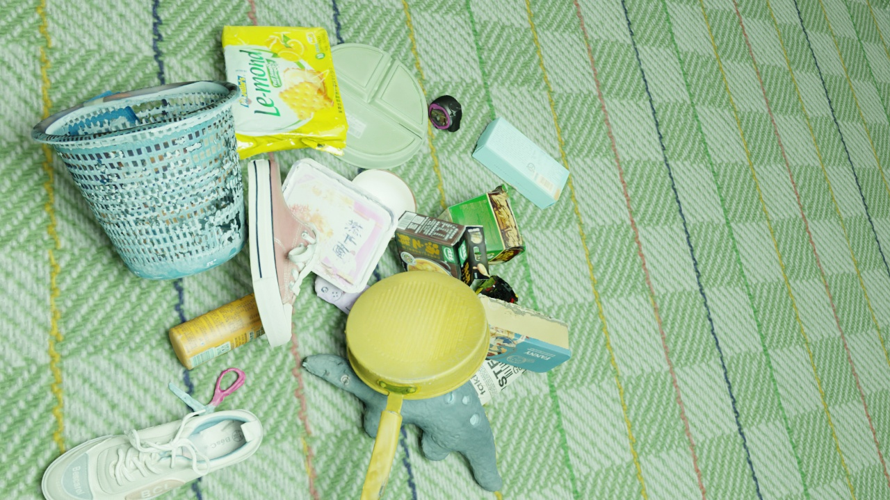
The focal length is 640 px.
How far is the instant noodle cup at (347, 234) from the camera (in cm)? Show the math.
Opposite edges: (282, 189), (385, 249)
True span ≈ 17.0 cm
Span in pixels = sqrt((385 - 282)^2 + (249 - 189)^2) = 119 px
Distance from the camera = focal length * true span / span in pixels = 640 * 17.0 / 119 = 91.4 cm
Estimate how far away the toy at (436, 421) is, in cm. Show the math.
Opposite edges: (302, 361), (496, 449)
True span ≈ 30.3 cm
Span in pixels = sqrt((496 - 302)^2 + (449 - 361)^2) = 213 px
Distance from the camera = focal length * true span / span in pixels = 640 * 30.3 / 213 = 91.0 cm
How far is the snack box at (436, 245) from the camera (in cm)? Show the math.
Opposite edges: (395, 240), (487, 259)
True span ≈ 13.9 cm
Span in pixels = sqrt((487 - 395)^2 + (259 - 240)^2) = 94 px
Distance from the camera = focal length * true span / span in pixels = 640 * 13.9 / 94 = 94.6 cm
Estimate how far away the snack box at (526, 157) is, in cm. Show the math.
Opposite edges: (481, 132), (560, 194)
True span ≈ 18.1 cm
Span in pixels = sqrt((560 - 481)^2 + (194 - 132)^2) = 100 px
Distance from the camera = focal length * true span / span in pixels = 640 * 18.1 / 100 = 115.8 cm
